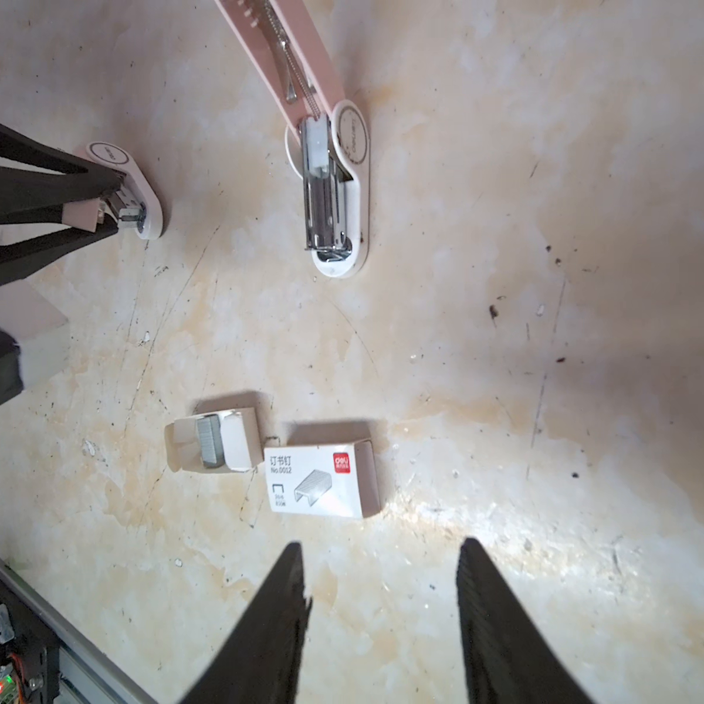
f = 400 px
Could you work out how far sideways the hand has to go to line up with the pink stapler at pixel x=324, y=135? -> left 19 mm
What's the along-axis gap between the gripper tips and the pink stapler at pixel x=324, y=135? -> about 121 mm
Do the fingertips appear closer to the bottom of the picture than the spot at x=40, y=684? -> no
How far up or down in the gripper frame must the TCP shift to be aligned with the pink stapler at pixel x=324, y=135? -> up 86 mm
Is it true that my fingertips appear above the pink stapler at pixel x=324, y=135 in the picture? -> no
